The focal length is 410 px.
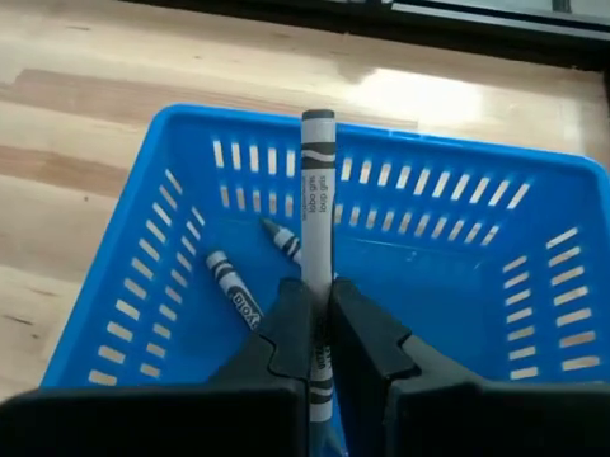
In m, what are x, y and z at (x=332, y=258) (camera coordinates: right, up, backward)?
(0.007, -0.007, -0.102)

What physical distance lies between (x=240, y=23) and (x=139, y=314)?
196mm

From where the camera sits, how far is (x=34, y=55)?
0.23 metres

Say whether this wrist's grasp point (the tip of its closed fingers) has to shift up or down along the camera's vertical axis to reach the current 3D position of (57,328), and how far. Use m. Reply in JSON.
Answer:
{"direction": "down", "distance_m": 0.022}

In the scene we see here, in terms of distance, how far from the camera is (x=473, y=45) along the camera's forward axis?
0.24m

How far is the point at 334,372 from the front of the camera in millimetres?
91

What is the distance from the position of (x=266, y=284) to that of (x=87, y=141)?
12.3 centimetres

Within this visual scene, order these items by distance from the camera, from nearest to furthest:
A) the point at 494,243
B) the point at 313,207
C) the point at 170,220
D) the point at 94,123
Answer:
the point at 313,207
the point at 170,220
the point at 494,243
the point at 94,123

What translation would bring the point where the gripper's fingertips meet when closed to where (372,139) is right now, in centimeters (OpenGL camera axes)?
(1.7, 4.9, -3.1)

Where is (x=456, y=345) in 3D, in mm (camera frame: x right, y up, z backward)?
(60, -47, -165)

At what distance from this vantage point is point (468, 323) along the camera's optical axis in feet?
0.55

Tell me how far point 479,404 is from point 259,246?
145 mm

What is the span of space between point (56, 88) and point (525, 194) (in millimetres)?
239

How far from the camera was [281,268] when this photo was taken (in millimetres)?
174

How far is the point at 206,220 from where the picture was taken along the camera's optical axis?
0.579 feet

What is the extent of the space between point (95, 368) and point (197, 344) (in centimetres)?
4.9

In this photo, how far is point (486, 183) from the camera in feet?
0.49

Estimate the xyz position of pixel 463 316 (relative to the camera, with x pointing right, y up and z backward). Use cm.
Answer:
(6.4, -3.6, -17.0)

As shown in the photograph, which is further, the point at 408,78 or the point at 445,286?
the point at 408,78

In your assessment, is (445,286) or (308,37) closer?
(445,286)

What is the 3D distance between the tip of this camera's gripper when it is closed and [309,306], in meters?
0.02

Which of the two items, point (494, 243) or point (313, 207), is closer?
point (313, 207)

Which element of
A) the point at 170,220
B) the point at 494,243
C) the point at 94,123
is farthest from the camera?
the point at 94,123

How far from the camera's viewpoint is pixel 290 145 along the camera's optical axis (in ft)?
0.48

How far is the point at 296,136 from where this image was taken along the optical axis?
5.66 inches

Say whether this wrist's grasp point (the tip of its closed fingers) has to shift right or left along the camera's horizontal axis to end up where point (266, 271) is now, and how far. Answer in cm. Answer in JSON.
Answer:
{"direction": "left", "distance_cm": 2.2}

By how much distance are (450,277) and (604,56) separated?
0.16 m
